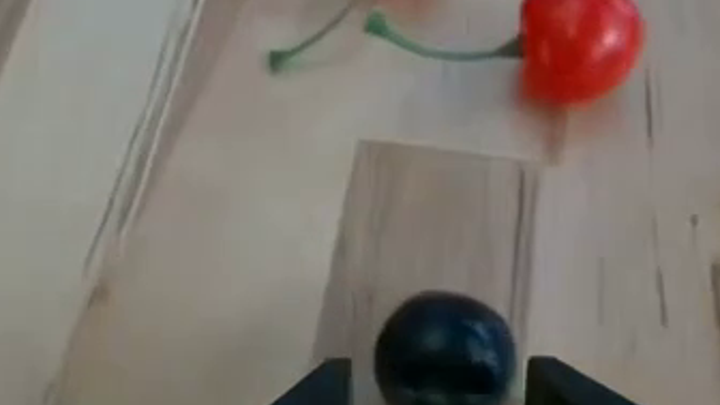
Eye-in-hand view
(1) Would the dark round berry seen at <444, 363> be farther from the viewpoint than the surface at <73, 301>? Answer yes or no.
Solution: no
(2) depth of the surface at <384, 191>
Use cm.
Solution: 14.7 cm
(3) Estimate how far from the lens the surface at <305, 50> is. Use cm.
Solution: 16.4 cm
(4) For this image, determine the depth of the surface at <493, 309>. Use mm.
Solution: 134 mm
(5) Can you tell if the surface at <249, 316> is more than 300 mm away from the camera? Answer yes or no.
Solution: no
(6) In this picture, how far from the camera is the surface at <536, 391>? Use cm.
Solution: 9.4 cm
